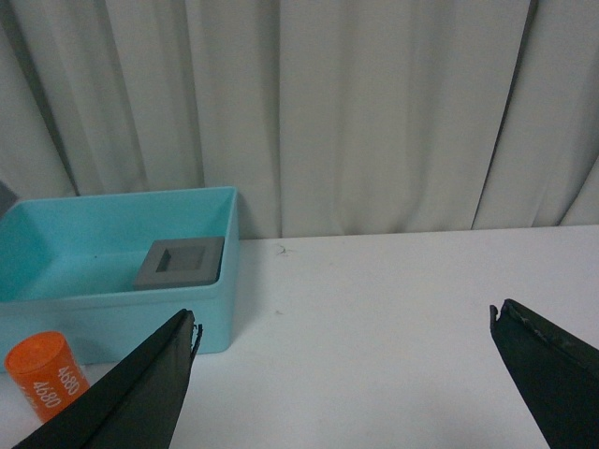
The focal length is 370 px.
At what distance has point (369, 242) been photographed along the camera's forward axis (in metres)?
0.610

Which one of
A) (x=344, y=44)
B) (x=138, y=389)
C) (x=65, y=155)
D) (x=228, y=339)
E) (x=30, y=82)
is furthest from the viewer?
(x=65, y=155)

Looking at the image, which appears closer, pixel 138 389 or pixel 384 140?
pixel 138 389

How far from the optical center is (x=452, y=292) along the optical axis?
503 mm

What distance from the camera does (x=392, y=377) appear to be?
0.390 m

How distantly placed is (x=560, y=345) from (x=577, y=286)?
537 mm

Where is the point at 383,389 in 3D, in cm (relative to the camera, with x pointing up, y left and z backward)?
(-16.4, -8.5, -37.8)

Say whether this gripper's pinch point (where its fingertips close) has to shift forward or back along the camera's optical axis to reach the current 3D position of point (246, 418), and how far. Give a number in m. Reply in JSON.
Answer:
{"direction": "forward", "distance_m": 0.254}

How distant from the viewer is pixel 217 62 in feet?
1.528

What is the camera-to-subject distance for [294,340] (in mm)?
436

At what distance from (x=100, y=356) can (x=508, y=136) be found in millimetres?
591

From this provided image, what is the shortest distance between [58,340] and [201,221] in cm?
28.1

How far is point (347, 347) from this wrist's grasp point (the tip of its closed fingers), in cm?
34.9

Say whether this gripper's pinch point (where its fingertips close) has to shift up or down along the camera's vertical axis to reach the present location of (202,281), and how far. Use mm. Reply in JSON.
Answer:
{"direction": "down", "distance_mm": 34}

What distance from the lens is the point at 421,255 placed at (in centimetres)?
57.6

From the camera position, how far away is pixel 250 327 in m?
0.456

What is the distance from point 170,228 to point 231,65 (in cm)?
26.2

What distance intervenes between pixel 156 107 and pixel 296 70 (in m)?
0.191

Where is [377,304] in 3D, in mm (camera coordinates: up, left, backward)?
(-99, -101, -487)

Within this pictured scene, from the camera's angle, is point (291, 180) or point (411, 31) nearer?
point (411, 31)

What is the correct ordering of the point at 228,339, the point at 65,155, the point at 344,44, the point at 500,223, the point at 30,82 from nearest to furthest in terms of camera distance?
the point at 228,339
the point at 344,44
the point at 30,82
the point at 65,155
the point at 500,223

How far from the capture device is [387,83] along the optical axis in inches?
19.17

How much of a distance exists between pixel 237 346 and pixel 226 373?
38mm

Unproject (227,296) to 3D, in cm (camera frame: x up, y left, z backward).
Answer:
(-7.6, 8.1, -42.0)

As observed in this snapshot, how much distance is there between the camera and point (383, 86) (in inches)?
19.25

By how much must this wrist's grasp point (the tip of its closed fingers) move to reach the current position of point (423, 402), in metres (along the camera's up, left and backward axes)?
(-0.149, -0.114, -0.264)

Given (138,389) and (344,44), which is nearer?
(138,389)
